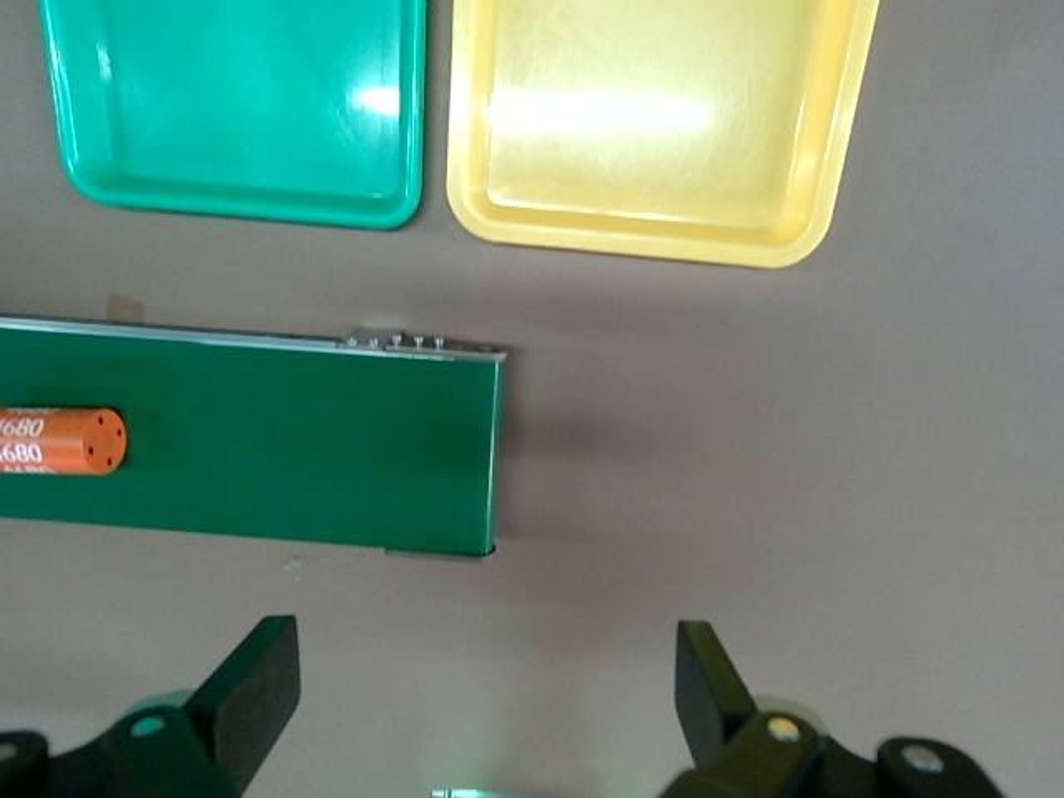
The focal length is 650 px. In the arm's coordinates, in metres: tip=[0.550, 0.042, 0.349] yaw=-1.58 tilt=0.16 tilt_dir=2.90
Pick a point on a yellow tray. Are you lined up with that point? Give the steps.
Yellow tray: at (659, 128)
Going straight down, the gripper lands at: (534, 355)
Offset right in the picture ~ 0.089 m
Offset up in the picture ~ 0.163 m
Picture right, in the arm's axes = (cos(yaw), sin(yaw)) = (cos(-1.58), sin(-1.58)) = (-0.009, -1.000)
Picture up, in the arm's axes = (-sin(yaw), cos(yaw)) = (1.000, -0.009)
Move = offset right * picture right + offset up * picture up = 0.089 * (-0.009, -1.000) + 0.163 * (1.000, -0.009) = (0.162, -0.090) m
Target = tip + move = (0.550, 0.042) + (0.162, -0.090) = (0.712, -0.048) m
Length of the move = sqrt(0.162**2 + (-0.090)**2) = 0.185 m
Lined up (within 0.02 m)? 0.185 >= 0.02, so no
